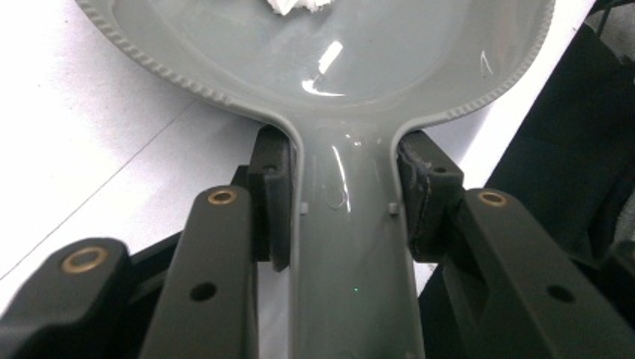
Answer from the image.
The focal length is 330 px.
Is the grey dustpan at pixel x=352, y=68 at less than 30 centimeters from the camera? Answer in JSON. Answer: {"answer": true}
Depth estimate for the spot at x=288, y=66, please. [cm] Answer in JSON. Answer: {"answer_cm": 11.6}
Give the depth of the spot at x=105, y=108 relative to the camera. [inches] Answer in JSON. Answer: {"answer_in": 4.2}
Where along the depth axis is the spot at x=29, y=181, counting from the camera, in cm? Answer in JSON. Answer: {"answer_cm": 9.7}
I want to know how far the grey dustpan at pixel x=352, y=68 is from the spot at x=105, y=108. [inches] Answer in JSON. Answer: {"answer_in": 3.4}
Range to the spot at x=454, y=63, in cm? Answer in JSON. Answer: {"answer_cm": 12.5}
